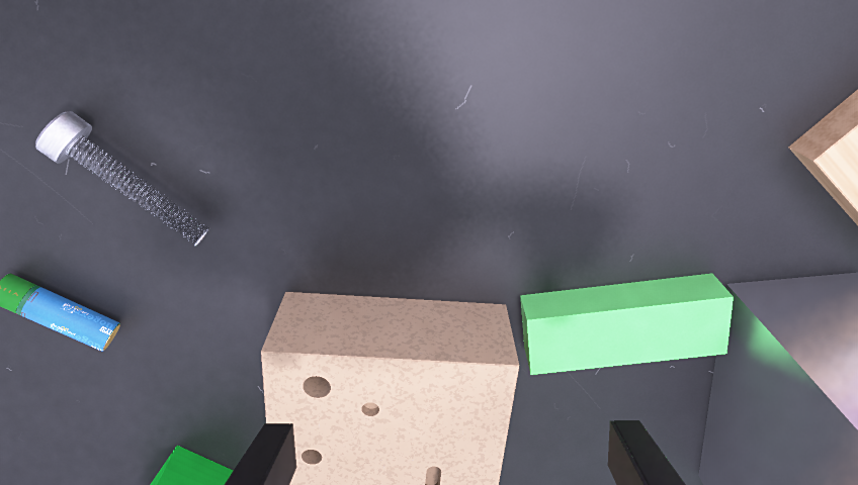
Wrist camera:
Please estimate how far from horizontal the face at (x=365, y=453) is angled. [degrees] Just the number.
0

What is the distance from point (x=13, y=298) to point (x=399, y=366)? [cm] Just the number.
17.0

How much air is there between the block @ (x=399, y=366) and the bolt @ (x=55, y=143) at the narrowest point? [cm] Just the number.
4.3

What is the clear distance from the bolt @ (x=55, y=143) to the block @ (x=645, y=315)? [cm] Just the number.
13.7

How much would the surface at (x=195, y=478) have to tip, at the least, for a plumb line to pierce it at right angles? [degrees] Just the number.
90

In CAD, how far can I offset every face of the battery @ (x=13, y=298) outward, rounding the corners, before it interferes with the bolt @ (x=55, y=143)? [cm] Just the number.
6.1

